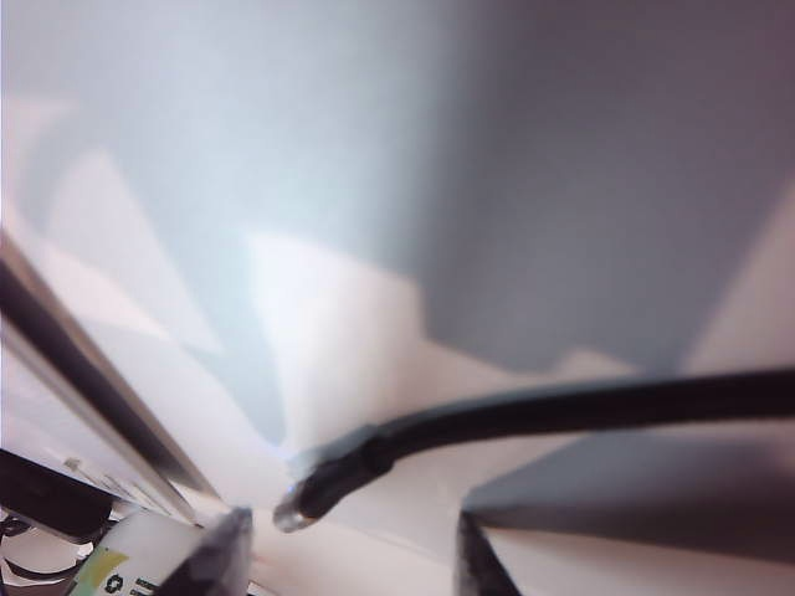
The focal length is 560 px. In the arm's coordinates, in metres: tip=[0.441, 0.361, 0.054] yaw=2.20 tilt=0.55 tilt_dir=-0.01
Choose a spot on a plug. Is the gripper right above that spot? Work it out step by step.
Plug: at (295, 507)
Where the gripper would land: (354, 509)
Error right in the picture ≈ -0.011 m
Error up in the picture ≈ -0.003 m
Picture right, in the arm's axes = (cos(yaw), sin(yaw)) = (cos(2.20), sin(2.20)) = (-0.589, 0.808)
Picture up, in the arm's axes = (-sin(yaw), cos(yaw)) = (-0.808, -0.589)
Move = error right × picture right + error up × picture up = -0.011 × (-0.589, 0.808) + (-0.003) × (-0.808, -0.589) = (0.009, -0.007) m
Goal = tip + move = (0.441, 0.361) + (0.009, -0.007) = (0.450, 0.354) m
Distance to move = √(0.009² + (-0.007)²) = 0.011 m
Lined up (within 0.02 m)? 0.011 < 0.02, so yes
